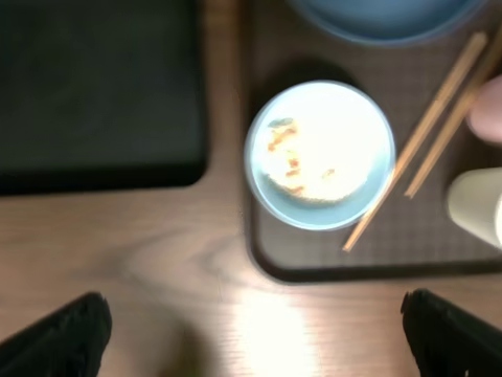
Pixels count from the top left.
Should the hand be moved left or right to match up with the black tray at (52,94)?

From what I can see, left.

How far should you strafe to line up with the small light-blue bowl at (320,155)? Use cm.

Roughly 6.1 centimeters right for the small light-blue bowl at (320,155).

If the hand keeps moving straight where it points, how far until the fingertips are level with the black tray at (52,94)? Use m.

0.241 meters or so.

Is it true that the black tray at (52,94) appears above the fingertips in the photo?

Yes.

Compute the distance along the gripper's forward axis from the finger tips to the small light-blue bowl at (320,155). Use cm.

Still 22.1 centimeters.

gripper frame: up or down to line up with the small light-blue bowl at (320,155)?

In the gripper frame, the vertical direction toward the small light-blue bowl at (320,155) is down.

